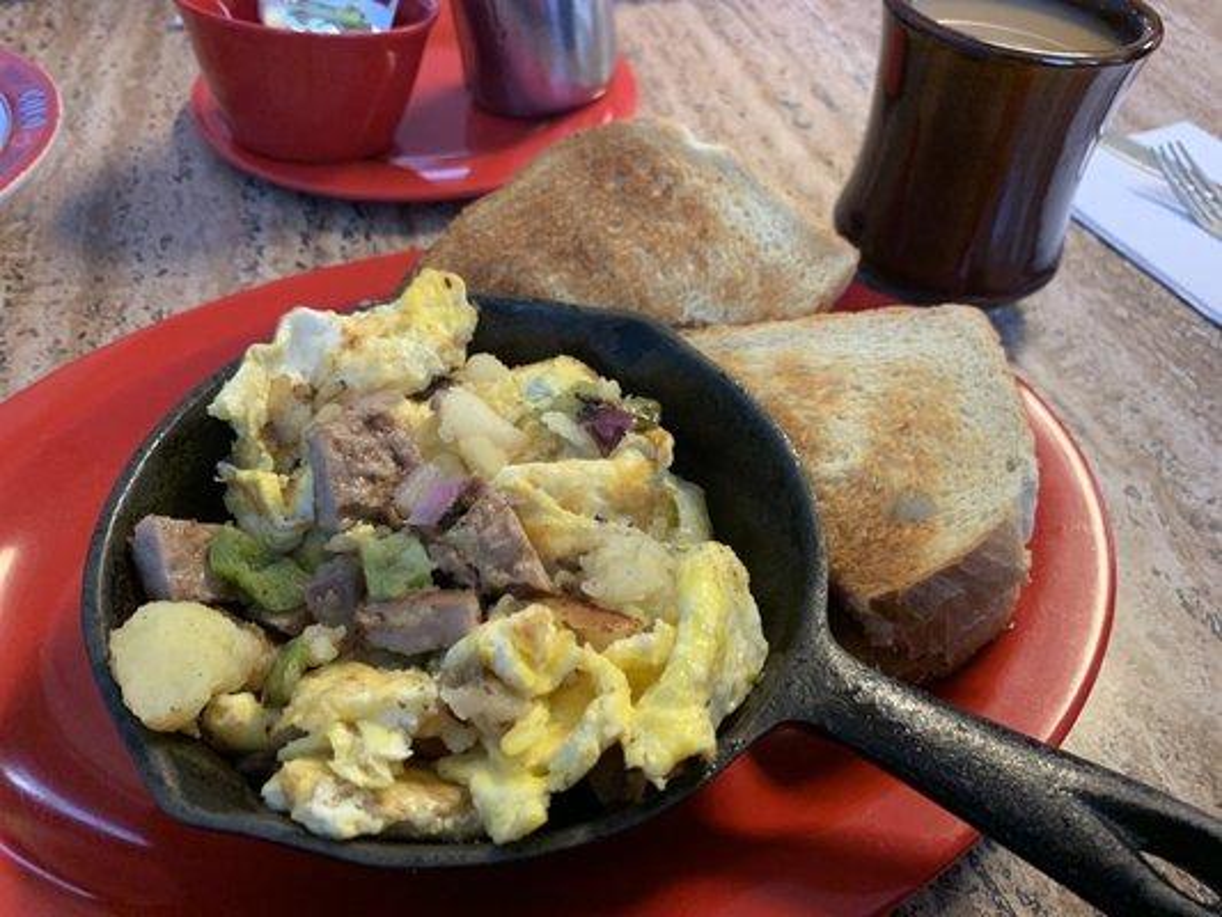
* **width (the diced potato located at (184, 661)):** 3.3 cm
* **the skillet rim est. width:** 14.9 cm
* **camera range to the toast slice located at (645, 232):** 51.8 cm
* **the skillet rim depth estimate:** 33.9 cm
